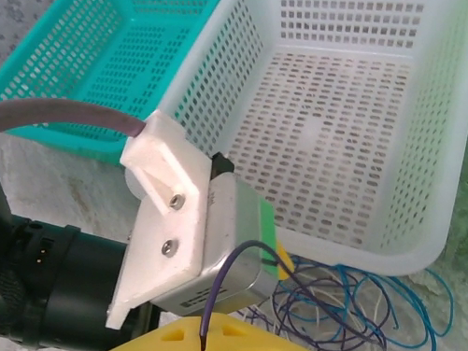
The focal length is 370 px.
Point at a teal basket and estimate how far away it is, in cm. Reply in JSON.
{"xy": [110, 43], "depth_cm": 61.3}
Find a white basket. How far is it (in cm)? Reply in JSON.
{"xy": [331, 80], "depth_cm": 45.6}
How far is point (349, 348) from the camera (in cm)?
31.7
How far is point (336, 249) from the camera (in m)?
0.258
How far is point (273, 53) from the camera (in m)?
0.504
